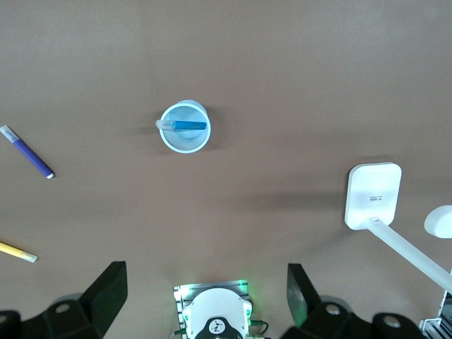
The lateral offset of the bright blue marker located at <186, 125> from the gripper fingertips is 6.4 centimetres left.
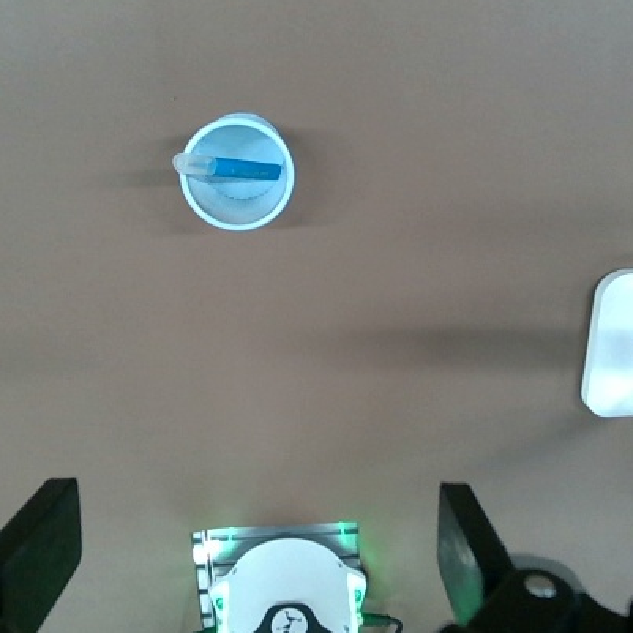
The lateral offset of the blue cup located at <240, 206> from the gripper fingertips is 4.4 centimetres left.
